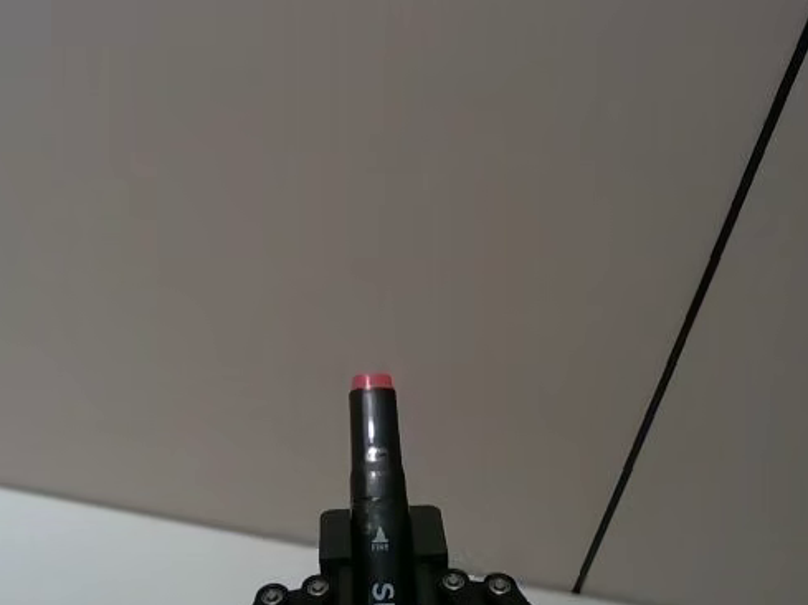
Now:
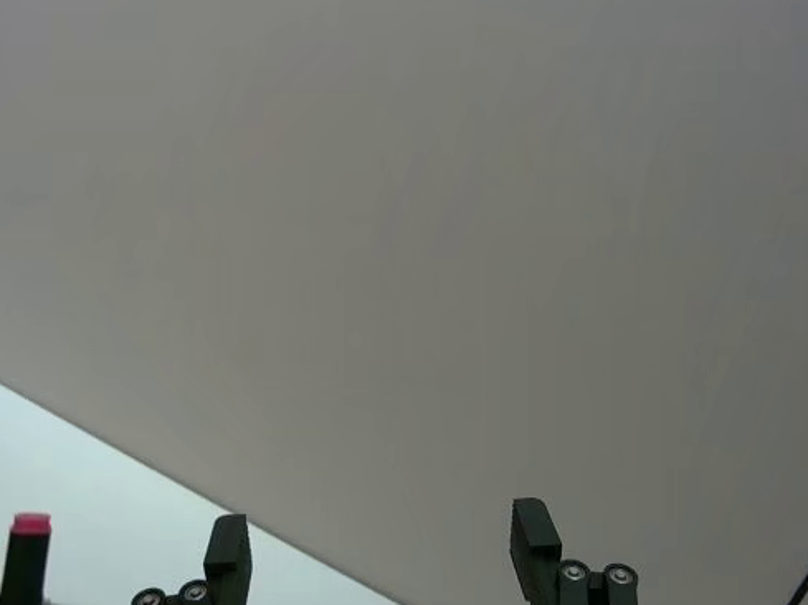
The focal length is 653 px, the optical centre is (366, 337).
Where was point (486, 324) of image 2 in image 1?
[241, 224]
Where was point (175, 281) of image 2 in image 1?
out of view
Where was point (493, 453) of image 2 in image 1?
[299, 372]
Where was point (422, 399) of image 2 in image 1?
[198, 331]
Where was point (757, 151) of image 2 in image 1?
out of view
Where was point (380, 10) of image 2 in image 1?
out of view
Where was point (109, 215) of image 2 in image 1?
out of view
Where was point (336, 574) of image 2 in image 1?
[174, 541]
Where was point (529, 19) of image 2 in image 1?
out of view
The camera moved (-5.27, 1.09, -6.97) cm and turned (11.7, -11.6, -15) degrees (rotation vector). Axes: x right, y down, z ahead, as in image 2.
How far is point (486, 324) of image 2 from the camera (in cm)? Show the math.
Match in image 1: (241, 224)
Lens distortion: small
Corrected for the turn = (241, 224) rotated by (-11.7, 11.6, 15) degrees = (390, 348)
Disparity in x = 390 - 486 = -96 px
Pixels from centre = 390 - 366 = 24 px
Depth = (focal length · move right - pixels from centre · move ahead) / disparity = (653 · (-5.27) - 24 · (-6.97)) / (-96) = (-3441.31 - (-167.28)) / (-96) = -3274.03 / (-96) = 34.1 cm
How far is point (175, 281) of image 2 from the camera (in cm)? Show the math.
Match in image 1: out of view, so can't triangulate
Depth by eye ≈ 43.2 cm
